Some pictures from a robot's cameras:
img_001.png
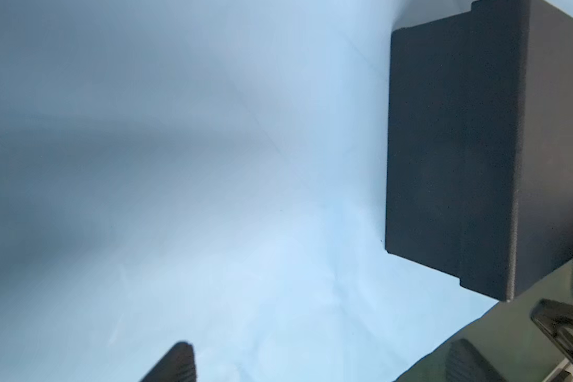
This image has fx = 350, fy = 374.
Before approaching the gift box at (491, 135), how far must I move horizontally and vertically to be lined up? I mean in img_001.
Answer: 7.9 centimetres right / 2.8 centimetres up
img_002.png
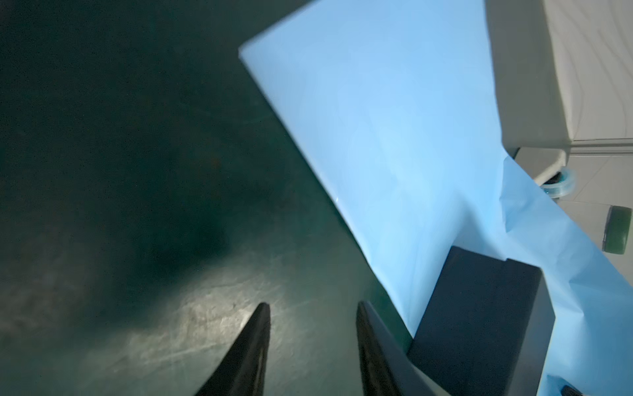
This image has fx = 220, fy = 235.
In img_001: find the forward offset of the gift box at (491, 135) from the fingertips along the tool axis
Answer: about 8.6 centimetres
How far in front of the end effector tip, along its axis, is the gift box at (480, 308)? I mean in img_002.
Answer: about 6.2 centimetres
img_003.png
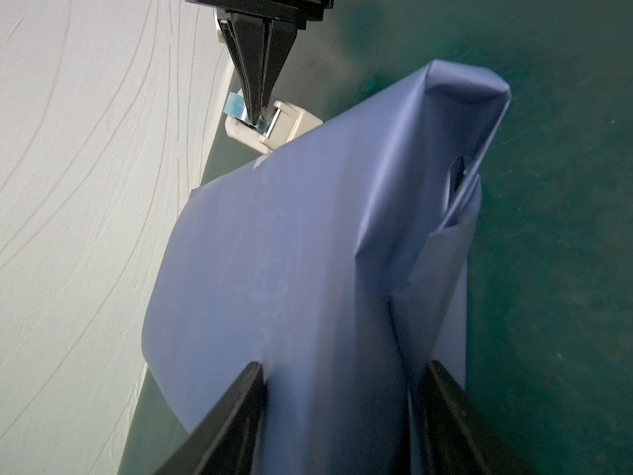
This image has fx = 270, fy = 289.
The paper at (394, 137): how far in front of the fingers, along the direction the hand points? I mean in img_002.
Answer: about 9.5 centimetres
